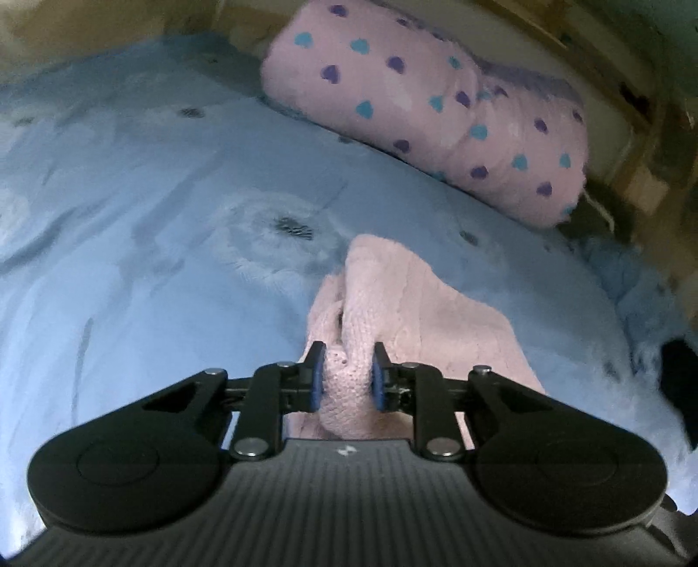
Q1. depth of the point at 427,89
Answer in millimeters.
A1. 621mm

Q2. In three-dimensional space, how far apart are the point at 112,322 and the point at 569,316? Answer in millimeters.
A2. 683mm

Q3. Pick the farther one: the point at 239,204 or the point at 295,180.
A3. the point at 295,180

Q4. What depth does the camera see the point at 569,316 at? Answer in millimeters.
A4. 518mm

Q5. In terms of distance to the camera, which is greater: the point at 539,140 or the point at 112,322?
A5. the point at 539,140

Q6. what is distance of the point at 497,239 to the camera
Answer in millimeters.
A6. 656mm

Q7. Quick check: how far is the point at 497,239 from the point at 427,89? Answer in millimeters.
A7. 365mm

Q8. Checking: how far is the point at 239,204 from the point at 539,140? Answer in millimeters.
A8. 692mm

